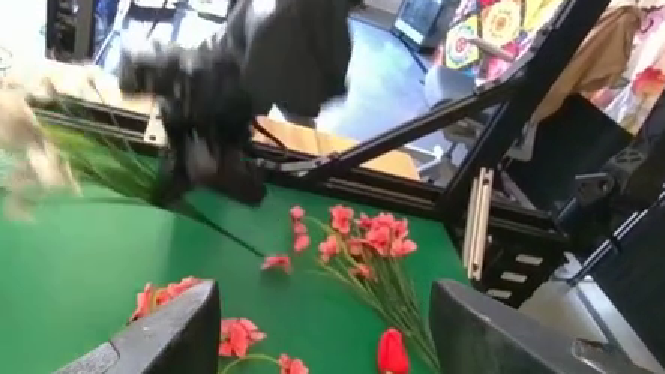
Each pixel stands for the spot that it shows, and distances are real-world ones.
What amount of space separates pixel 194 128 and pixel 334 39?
125mm

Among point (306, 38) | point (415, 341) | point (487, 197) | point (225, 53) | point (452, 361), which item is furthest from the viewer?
point (487, 197)

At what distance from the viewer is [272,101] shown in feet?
0.99

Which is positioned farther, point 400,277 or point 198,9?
point 198,9

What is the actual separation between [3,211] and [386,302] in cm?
40.8

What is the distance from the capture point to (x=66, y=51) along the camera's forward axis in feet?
6.99

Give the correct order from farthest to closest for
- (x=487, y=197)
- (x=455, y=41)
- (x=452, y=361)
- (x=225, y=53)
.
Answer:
1. (x=455, y=41)
2. (x=487, y=197)
3. (x=225, y=53)
4. (x=452, y=361)

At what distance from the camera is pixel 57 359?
0.35 metres

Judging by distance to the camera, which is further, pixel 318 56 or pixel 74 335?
pixel 74 335

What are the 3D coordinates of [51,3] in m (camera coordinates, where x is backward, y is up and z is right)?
(-2.130, 0.835, -1.275)

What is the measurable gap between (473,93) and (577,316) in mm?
2050

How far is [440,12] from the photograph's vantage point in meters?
4.45

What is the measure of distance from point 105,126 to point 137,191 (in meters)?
0.21

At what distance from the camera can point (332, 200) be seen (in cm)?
67.7

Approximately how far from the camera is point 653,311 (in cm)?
221.5

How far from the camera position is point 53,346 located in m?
0.36

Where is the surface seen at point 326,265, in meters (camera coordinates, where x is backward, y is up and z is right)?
(-0.562, -0.091, -0.008)

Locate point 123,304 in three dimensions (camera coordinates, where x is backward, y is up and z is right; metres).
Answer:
(-0.416, -0.106, -0.189)

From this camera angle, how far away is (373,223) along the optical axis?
0.63m

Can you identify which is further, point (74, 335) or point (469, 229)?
point (469, 229)

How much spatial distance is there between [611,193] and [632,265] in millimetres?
1898

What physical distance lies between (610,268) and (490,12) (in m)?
1.71

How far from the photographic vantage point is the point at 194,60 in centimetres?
34.4
